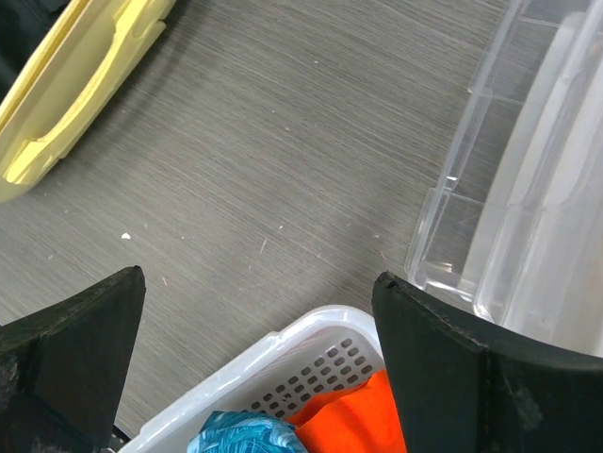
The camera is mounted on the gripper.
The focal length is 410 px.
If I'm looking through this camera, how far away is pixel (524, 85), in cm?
33.8 cm.
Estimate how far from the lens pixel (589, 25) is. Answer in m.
Close to 0.311 m.
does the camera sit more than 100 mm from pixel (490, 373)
no
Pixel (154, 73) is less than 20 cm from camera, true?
no
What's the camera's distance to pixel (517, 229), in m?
Pixel (517, 229) sits about 0.299 m away.
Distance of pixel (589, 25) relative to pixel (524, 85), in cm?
It comes to 5.2 cm.
